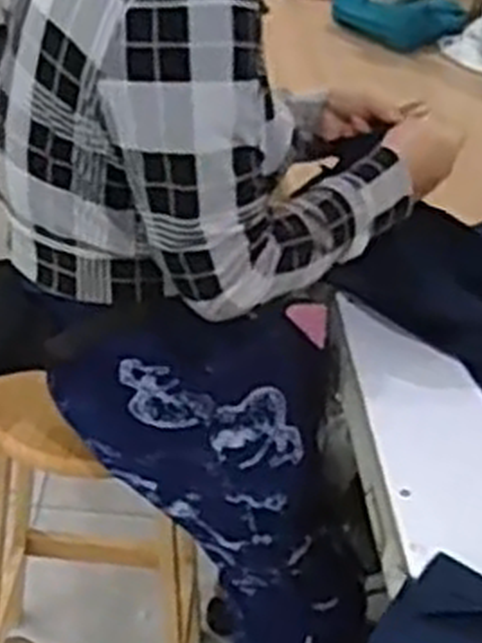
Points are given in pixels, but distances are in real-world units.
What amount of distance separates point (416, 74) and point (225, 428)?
2.843ft

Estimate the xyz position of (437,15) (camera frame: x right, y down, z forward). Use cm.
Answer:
(31.3, -48.2, 179.4)

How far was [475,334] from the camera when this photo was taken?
3.591 feet

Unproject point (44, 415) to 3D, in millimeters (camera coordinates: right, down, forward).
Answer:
(-209, 101, 1124)

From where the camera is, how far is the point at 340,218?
0.960 metres

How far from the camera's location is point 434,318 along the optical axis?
1.111 metres

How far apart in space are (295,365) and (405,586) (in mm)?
353

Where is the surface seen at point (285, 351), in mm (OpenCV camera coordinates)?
(45, 32, 1098)

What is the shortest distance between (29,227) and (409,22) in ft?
3.229

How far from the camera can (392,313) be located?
111.8 centimetres

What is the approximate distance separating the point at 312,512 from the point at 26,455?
31.0 centimetres

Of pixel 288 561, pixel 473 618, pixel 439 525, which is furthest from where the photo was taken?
pixel 288 561

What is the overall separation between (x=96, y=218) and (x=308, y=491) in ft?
1.165

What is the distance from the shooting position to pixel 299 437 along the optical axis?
1.092 metres

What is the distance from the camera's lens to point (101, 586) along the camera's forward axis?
1.649 metres

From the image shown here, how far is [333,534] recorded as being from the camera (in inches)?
42.94

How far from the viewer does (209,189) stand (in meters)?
0.868

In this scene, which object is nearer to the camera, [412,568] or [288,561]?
[412,568]

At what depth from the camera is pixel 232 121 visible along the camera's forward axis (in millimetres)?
857

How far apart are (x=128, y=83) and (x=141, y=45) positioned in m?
0.028

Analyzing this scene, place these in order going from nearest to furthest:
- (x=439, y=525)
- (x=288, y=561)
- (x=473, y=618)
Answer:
1. (x=473, y=618)
2. (x=439, y=525)
3. (x=288, y=561)
